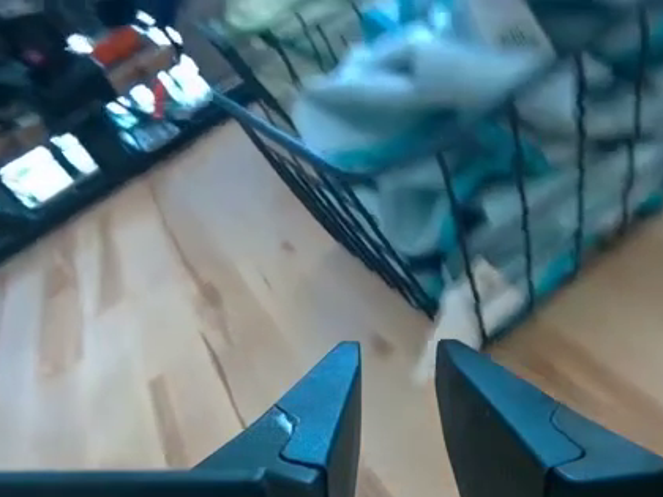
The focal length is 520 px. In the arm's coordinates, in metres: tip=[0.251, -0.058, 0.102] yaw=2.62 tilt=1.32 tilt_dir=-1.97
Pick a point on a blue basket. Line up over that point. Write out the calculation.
Blue basket: pixel (554, 158)
Where the gripper would land: below the picture
Error right in the picture ≈ 0.057 m
Error up in the picture ≈ 0.102 m
Picture right, in the arm's axes = (cos(yaw), sin(yaw)) = (cos(2.62), sin(2.62)) = (-0.867, 0.498)
Picture up, in the arm's axes = (-sin(yaw), cos(yaw)) = (-0.498, -0.867)
Move = error right × picture right + error up × picture up = 0.057 × (-0.867, 0.498) + 0.102 × (-0.498, -0.867) = (-0.100, -0.060) m
New position = tip + move = (0.251, -0.058) + (-0.100, -0.060) = (0.151, -0.118) m
Length of the move = √((-0.100)² + (-0.060)²) = 0.117 m
Lined up before moving (within 0.02 m)? 0.117 ≥ 0.02, so no
